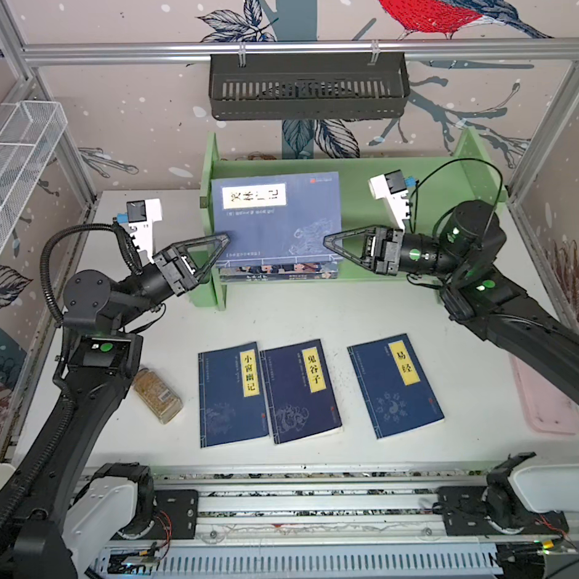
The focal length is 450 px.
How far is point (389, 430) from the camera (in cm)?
82.5
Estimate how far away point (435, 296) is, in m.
1.014
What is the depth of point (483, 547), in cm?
71.6
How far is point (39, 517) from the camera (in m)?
0.404
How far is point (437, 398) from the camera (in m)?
0.858
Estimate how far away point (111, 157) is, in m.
1.184
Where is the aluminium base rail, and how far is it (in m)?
(320, 520), 0.744 m
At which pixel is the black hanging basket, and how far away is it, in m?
(238, 90), 0.948 m
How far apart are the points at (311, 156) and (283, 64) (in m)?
0.300
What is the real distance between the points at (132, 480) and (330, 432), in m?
0.348
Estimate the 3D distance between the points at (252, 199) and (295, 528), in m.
0.544
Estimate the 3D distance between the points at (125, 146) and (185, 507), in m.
0.821
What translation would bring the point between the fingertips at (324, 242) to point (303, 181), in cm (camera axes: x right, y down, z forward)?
-3.0, -8.8, -0.6
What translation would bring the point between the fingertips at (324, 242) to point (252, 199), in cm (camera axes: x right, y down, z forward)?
-10.5, -6.3, 0.2
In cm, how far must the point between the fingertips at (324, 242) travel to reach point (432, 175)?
17.7
